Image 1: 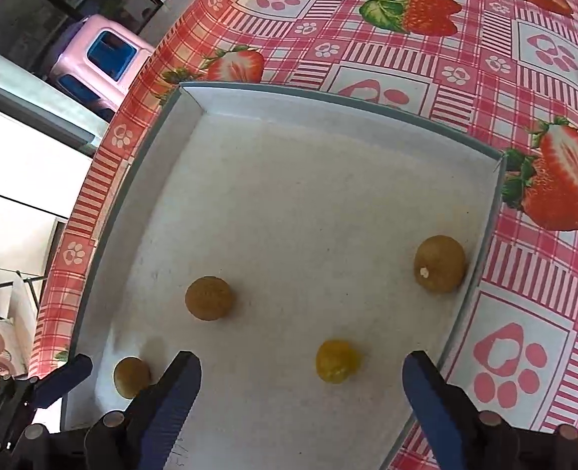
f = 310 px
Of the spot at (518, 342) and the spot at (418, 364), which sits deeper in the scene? spot at (518, 342)
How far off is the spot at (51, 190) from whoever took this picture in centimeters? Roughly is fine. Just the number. 100
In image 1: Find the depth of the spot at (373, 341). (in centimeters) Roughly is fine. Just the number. 14
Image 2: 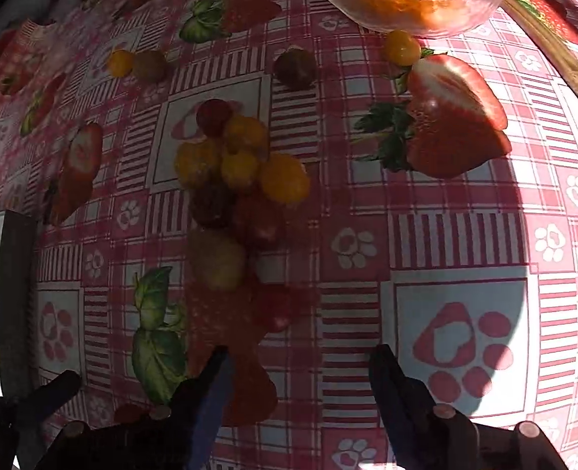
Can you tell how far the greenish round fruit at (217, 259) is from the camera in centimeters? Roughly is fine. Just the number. 12
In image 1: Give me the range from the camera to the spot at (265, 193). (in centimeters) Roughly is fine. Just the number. 18
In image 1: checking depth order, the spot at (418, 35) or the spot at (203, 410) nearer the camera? spot at (203, 410)
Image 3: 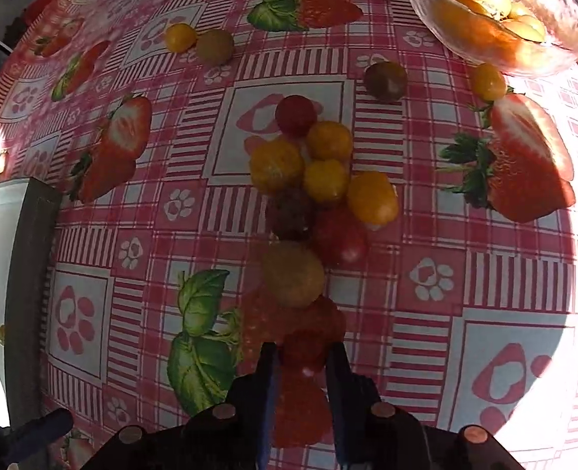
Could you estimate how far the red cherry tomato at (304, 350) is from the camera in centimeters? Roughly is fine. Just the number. 12
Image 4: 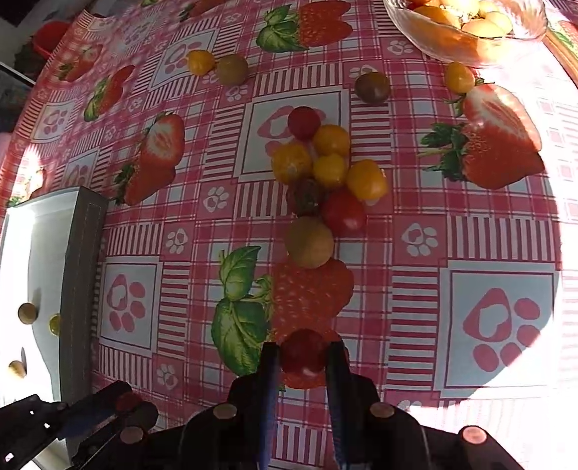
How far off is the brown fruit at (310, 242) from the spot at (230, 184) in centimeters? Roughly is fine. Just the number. 8
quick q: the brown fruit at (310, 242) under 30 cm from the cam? yep
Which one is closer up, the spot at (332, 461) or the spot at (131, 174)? spot at (332, 461)
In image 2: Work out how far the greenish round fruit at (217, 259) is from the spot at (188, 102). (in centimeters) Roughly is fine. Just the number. 11
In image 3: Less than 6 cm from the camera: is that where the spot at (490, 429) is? nope
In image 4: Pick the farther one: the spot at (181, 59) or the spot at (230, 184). spot at (181, 59)
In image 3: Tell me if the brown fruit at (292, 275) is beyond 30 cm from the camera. nope
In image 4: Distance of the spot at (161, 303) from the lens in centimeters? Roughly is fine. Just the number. 19
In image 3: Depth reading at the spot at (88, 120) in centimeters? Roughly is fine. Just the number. 21
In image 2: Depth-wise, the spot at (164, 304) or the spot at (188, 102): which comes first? spot at (164, 304)
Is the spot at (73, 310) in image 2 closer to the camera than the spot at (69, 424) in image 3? nope
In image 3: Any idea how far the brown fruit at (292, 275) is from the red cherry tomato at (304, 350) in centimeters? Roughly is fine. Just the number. 3
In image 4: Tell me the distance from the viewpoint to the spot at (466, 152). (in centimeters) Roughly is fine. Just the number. 15
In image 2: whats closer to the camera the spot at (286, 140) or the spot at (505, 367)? spot at (505, 367)
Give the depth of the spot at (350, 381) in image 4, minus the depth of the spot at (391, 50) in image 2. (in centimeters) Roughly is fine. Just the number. -5
